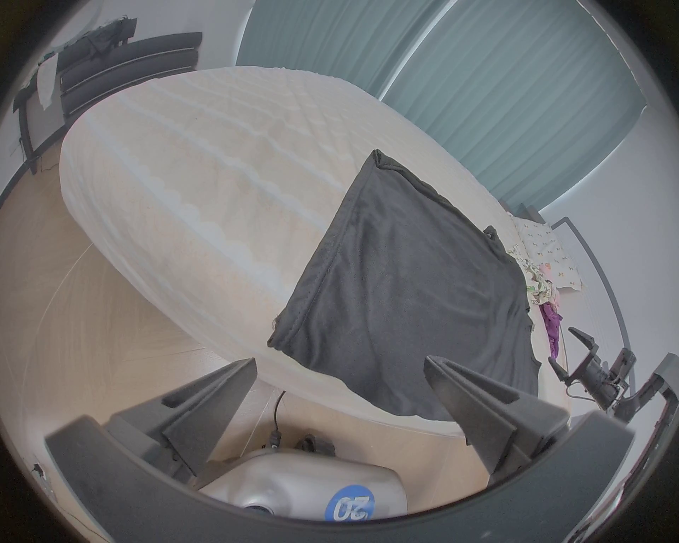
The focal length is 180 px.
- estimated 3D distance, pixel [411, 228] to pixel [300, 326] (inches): 7.7
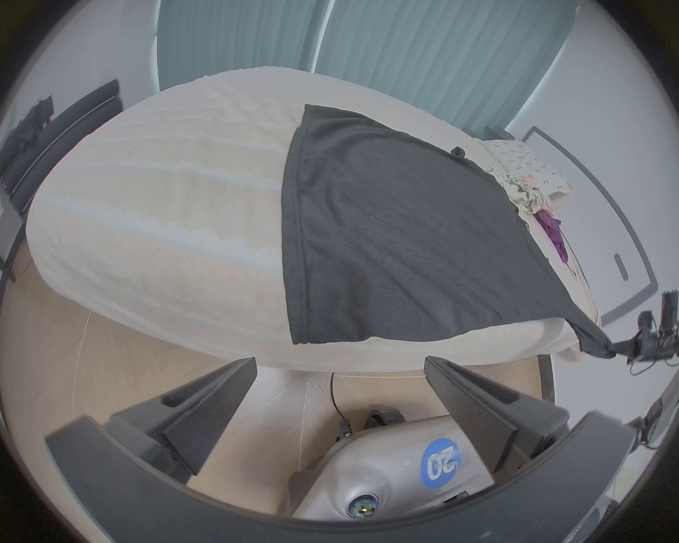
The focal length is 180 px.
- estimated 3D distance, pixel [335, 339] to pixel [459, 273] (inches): 5.4
